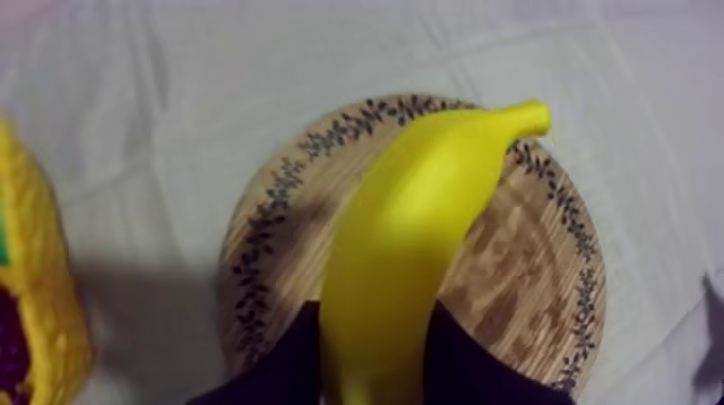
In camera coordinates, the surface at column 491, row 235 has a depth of 35cm.
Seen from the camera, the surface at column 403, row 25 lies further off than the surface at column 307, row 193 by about 7cm.
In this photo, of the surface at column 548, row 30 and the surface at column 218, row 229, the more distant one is the surface at column 548, row 30.
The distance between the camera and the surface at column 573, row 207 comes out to 36cm.
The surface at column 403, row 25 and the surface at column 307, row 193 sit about 21cm from each other.
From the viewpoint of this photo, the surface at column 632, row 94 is 42cm away.
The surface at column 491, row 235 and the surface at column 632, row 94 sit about 29cm from each other.
